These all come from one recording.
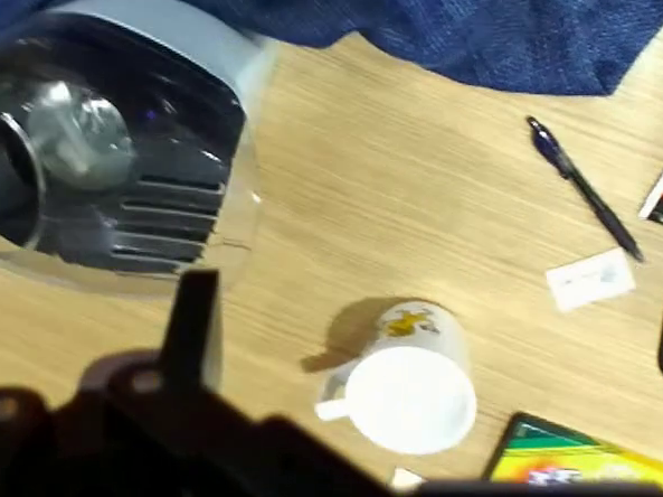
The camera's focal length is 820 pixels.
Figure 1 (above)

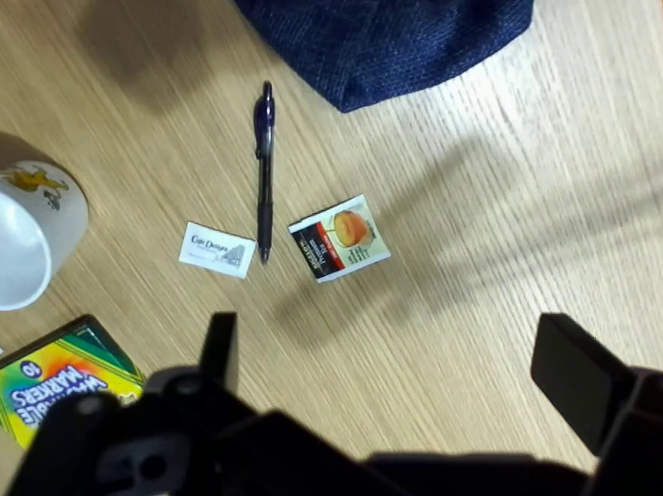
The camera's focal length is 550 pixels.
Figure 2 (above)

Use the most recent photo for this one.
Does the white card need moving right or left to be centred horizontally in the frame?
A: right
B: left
A
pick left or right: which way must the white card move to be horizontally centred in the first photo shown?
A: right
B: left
B
